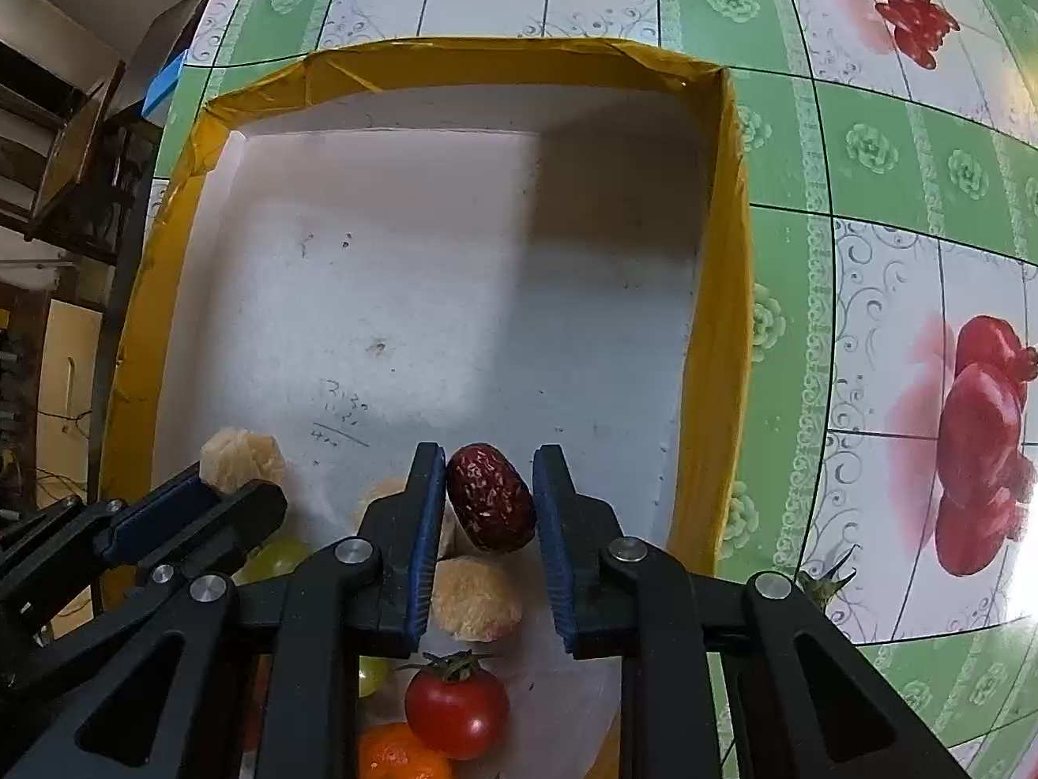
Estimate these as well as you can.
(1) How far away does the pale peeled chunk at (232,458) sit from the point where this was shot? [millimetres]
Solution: About 134 millimetres
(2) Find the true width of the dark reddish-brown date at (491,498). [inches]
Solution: About 0.7 inches
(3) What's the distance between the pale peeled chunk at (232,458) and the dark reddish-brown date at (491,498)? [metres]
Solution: About 0.083 metres
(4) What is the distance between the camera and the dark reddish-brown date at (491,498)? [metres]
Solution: About 0.115 metres
